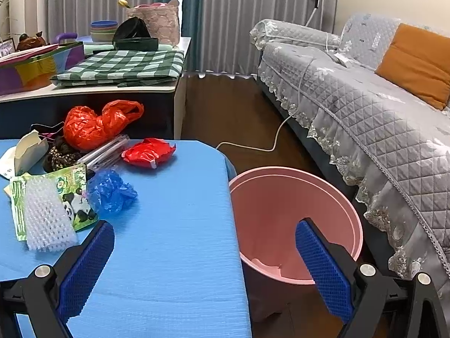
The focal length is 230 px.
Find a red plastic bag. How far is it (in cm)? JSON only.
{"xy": [152, 151], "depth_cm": 35.1}
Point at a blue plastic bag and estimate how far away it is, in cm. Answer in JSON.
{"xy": [108, 194], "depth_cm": 25.8}
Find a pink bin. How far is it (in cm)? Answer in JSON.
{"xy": [272, 197], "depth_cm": 46.0}
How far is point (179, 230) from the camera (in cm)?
26.8
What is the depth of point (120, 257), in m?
0.229
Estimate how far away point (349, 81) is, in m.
0.641
